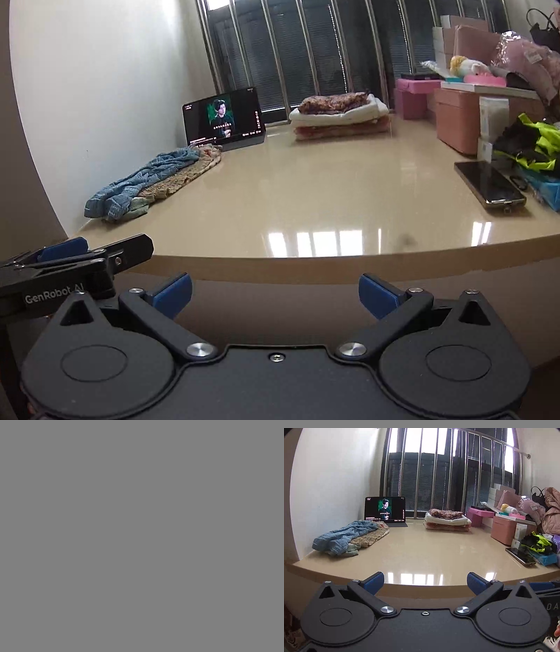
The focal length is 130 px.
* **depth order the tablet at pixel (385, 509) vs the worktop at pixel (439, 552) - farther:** The tablet
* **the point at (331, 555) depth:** 34.3 centimetres
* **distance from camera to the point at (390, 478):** 96.0 centimetres
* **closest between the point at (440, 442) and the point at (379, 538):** The point at (379, 538)
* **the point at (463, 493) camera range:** 98.0 centimetres
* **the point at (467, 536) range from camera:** 65.5 centimetres
